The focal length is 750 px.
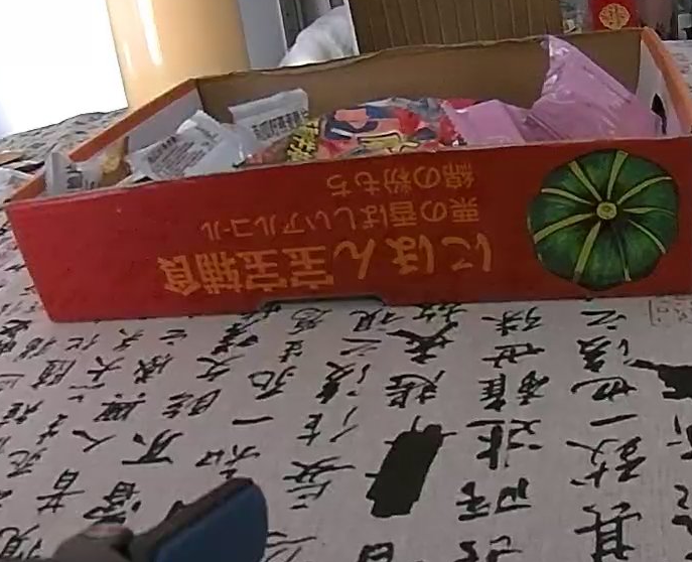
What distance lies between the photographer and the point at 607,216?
0.271 m

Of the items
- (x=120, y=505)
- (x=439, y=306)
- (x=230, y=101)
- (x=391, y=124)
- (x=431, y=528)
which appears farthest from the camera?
(x=230, y=101)

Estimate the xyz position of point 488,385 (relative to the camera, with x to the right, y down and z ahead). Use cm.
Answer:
(4.9, 3.7, 25.7)

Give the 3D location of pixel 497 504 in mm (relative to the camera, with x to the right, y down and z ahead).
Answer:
(42, 64, 207)

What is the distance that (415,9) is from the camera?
4.117ft

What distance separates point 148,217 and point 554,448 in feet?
0.660

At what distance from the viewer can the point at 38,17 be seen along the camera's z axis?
2.975 metres

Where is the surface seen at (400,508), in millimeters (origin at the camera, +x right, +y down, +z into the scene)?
(15, 67, 214)

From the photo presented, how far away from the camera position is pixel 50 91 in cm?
314.1

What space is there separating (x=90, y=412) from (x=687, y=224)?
0.823 ft

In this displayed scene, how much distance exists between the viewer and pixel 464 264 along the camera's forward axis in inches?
11.77

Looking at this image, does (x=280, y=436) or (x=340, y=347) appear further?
(x=340, y=347)

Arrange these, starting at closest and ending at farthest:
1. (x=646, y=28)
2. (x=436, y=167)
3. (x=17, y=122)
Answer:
(x=436, y=167), (x=646, y=28), (x=17, y=122)

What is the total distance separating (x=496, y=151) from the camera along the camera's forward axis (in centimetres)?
26.9

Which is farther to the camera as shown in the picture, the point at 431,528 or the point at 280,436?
the point at 280,436

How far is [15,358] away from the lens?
0.358m

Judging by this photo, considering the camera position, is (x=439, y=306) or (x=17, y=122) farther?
(x=17, y=122)

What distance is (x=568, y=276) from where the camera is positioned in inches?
11.40

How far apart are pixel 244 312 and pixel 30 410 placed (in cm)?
10.9

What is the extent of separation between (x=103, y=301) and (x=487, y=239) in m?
0.193

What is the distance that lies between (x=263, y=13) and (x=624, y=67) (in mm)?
3191

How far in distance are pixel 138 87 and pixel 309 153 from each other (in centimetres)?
47.6

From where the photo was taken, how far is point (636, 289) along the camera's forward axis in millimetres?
284
